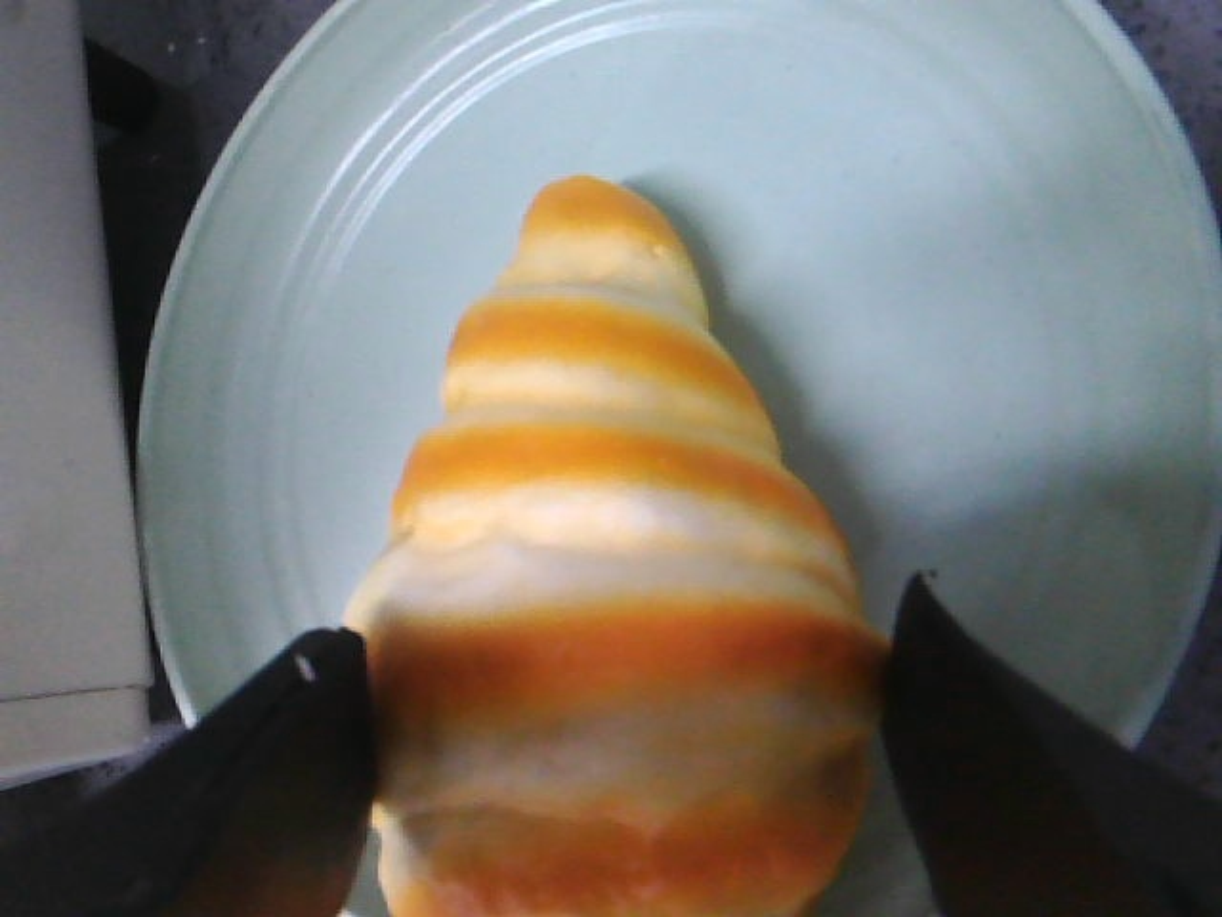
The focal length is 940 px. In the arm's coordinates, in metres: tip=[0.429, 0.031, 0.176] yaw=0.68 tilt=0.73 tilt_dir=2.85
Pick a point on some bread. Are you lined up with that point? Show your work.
Bread: pixel (621, 631)
Where the gripper would land if it went straight down: (629, 694)
Gap right in the image ≈ 0.003 m
Gap up in the image ≈ 0.007 m
Image right, in the arm's axes = (cos(yaw), sin(yaw)) = (cos(0.68), sin(0.68)) = (0.778, 0.629)
Image up, in the arm's axes = (-sin(yaw), cos(yaw)) = (-0.629, 0.778)
Move = gap right × image right + gap up × image up = 0.003 × (0.778, 0.629) + 0.007 × (-0.629, 0.778) = (-0.002, 0.007) m
Goal = tip + move = (0.429, 0.031) + (-0.002, 0.007) = (0.427, 0.038) m
Length of the move = √((-0.002)² + 0.007²) = 0.007 m
Lined up (within 0.02 m)? 0.007 < 0.02, so yes
